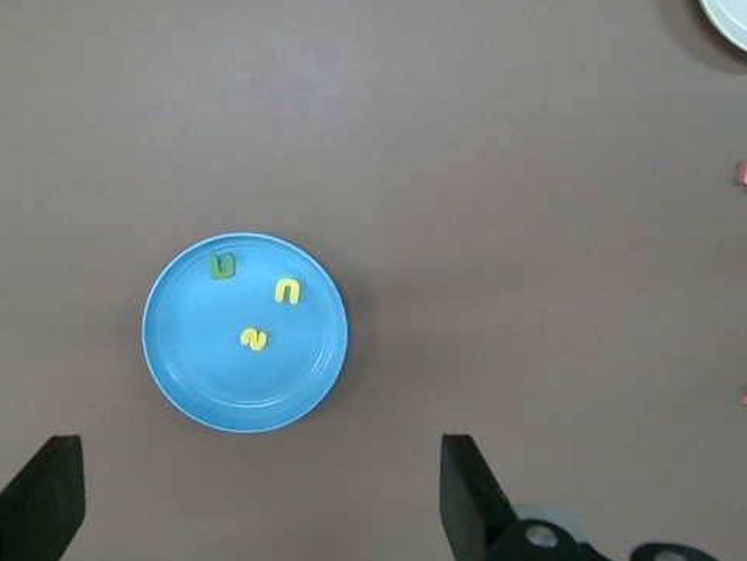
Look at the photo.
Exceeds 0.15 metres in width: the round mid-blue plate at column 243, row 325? yes
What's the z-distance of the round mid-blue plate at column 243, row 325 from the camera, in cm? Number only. 60.1
